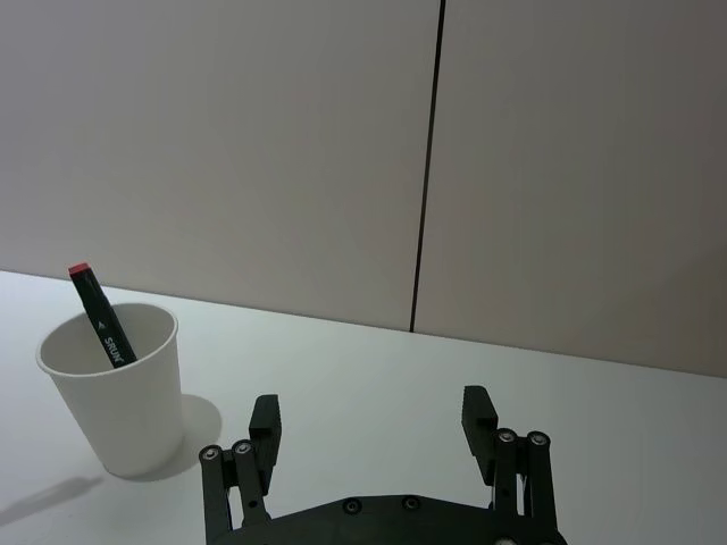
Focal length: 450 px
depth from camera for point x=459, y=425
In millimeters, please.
about 406 mm
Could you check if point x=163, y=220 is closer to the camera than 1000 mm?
yes
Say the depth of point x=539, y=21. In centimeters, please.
about 34.7 cm
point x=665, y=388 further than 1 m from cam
no
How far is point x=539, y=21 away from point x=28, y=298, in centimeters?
about 63.5 cm
